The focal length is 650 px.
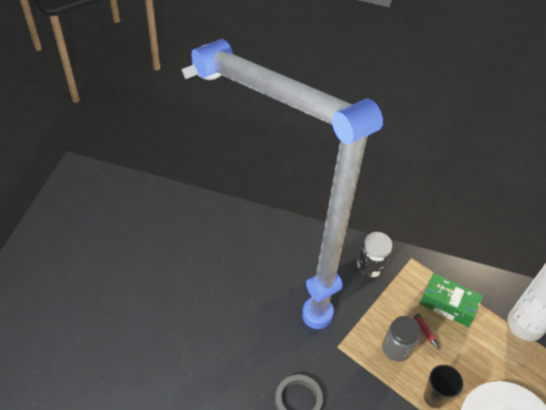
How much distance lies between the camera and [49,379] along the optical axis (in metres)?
1.389

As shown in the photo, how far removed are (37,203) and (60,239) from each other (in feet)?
0.432

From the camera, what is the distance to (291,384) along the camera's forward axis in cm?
140.2

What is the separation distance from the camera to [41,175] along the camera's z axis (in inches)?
97.98

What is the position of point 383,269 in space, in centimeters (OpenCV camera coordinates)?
(26.6, 15.5, 155.7)

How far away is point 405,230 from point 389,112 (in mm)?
615

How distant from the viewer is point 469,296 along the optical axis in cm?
150.1

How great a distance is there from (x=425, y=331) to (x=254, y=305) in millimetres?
397

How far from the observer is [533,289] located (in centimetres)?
139.1

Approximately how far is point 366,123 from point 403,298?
68.7 cm

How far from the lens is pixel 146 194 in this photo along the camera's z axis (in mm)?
1693

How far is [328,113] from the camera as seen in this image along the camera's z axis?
1.007 metres

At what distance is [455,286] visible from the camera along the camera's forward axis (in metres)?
1.515

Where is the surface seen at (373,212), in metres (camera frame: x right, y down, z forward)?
(0.382, 0.028, 2.464)

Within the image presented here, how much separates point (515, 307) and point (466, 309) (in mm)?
116

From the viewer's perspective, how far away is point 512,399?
1400 mm

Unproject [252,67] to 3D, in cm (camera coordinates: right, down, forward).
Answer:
(-3.4, -23.2, 109.7)
